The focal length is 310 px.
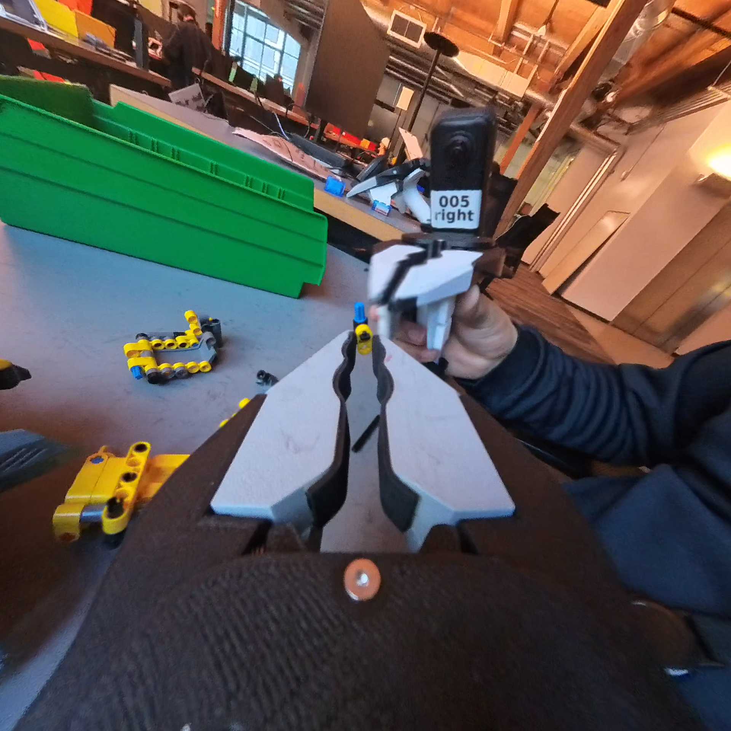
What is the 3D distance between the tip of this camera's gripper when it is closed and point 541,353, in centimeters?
23.1

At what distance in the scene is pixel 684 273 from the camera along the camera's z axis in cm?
428.9

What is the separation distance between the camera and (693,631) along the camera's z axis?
13.8 centimetres

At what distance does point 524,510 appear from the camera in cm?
6.4

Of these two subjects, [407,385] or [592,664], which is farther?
[407,385]

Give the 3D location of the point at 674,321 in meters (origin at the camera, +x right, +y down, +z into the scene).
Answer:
(4.493, -0.640, 4.465)

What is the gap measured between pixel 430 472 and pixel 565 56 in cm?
704.5

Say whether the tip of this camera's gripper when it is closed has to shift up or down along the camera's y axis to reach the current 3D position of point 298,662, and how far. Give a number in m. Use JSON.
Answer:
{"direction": "down", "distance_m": 0.055}

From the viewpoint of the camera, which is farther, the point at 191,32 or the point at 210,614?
the point at 191,32

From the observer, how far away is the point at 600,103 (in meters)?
4.782

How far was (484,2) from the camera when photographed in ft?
15.341

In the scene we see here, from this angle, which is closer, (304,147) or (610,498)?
(610,498)

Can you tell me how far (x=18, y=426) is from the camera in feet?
0.503

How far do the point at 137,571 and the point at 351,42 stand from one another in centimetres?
145.2

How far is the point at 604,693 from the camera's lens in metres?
0.039

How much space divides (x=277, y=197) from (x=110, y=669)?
20.51 inches

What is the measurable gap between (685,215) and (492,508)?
612.6 centimetres

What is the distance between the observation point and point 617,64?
11.367 feet

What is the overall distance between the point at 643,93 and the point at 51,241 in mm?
7067

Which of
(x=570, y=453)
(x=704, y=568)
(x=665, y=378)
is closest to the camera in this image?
(x=704, y=568)

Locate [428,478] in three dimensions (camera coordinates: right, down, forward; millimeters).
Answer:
(14, 26, 70)

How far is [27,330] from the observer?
7.78 inches

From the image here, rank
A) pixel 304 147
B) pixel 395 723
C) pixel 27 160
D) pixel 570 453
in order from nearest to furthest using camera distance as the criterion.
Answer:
1. pixel 395 723
2. pixel 27 160
3. pixel 570 453
4. pixel 304 147

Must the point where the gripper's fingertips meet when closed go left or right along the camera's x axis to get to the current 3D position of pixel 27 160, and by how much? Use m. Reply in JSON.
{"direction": "left", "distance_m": 0.267}

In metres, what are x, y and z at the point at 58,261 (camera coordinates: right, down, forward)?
(-0.261, -0.088, 0.261)

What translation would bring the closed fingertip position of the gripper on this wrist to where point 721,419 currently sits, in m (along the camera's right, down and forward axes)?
(0.259, 0.054, 0.071)

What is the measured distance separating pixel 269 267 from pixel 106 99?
6.769ft
